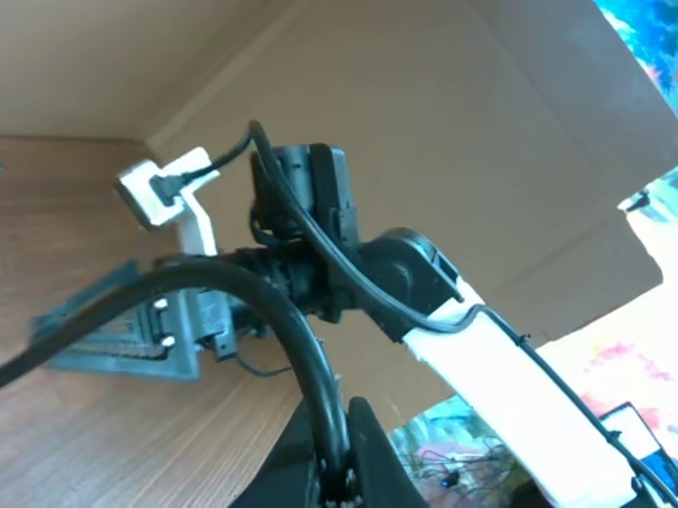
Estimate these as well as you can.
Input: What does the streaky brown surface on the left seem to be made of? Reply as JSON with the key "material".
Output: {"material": "wood or wood-look laminate"}
Input: Can you measure the point at column 479, row 127 to pixel column 225, row 306? In mm, please. Number only.
Output: 662
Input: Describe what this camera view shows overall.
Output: A robot arm with black joints and a white section reaches across the view, with black cables running along it and a grey-blue bracket at its far side. Behind it are a plain brownish surface and a wood-grain surface. Bright, colourful patterned areas show at the right and bottom.
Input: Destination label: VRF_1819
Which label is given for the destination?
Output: VRF_1819
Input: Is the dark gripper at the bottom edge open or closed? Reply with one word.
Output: Unclear
Input: Is pixel column 462, row 477 located more distant from the camera compared to pixel column 500, row 160?
Output: yes
